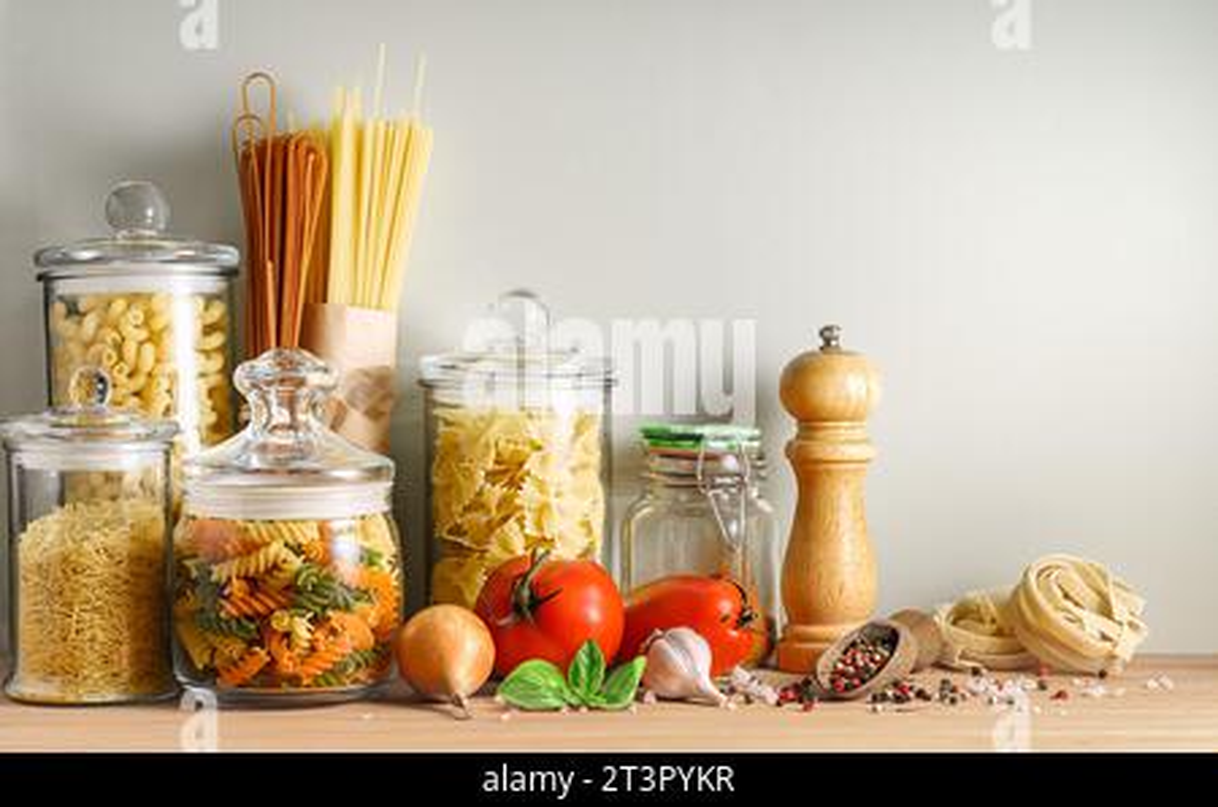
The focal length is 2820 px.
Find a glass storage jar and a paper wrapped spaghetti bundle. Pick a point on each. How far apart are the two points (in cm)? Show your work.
Glass storage jar: pixel (285, 551), depth ≈ 134.3 cm
Paper wrapped spaghetti bundle: pixel (366, 258), depth ≈ 150.2 cm
Difference in the image plane ≈ 15.0 cm
Depth difference = 150.2 - 134.3 = 15.9 cm
Straight-line distance = √(difference in the image plane² + depth difference²) = √(15.0² + 15.9²) = 21.9 cm
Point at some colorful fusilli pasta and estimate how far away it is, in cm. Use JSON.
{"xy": [288, 602], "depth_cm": 134.0}
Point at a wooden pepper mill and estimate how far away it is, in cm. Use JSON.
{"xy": [826, 499], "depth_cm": 147.8}
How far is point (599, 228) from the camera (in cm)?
155.1
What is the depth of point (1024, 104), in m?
1.556
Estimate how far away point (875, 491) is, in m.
1.559
